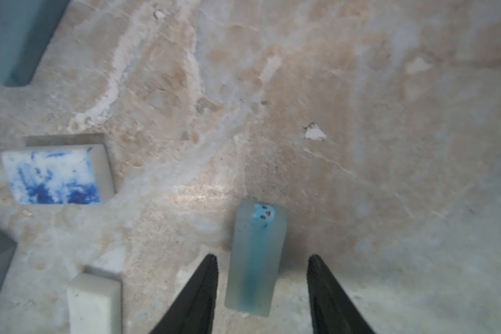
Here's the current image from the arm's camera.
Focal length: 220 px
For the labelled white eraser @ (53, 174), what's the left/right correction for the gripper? 9.4cm left
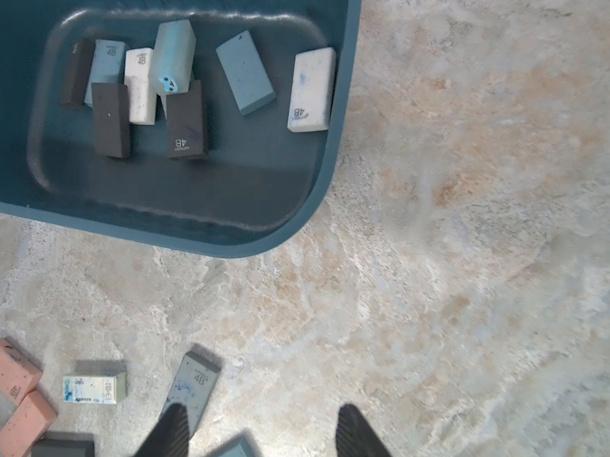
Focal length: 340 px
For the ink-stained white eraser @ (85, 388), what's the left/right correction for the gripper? 12.2cm left
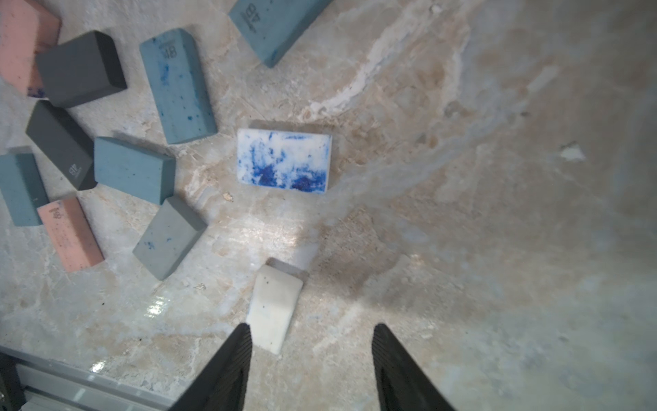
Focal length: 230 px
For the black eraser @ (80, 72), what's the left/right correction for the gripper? 12.1cm left
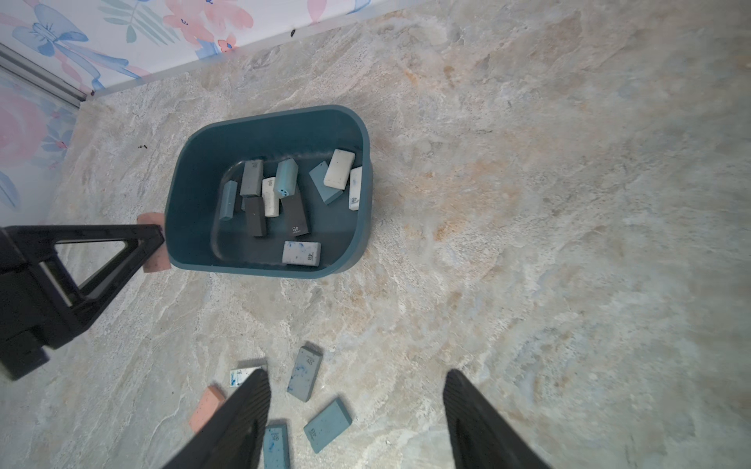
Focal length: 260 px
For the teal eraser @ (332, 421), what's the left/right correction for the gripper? 2.6cm left
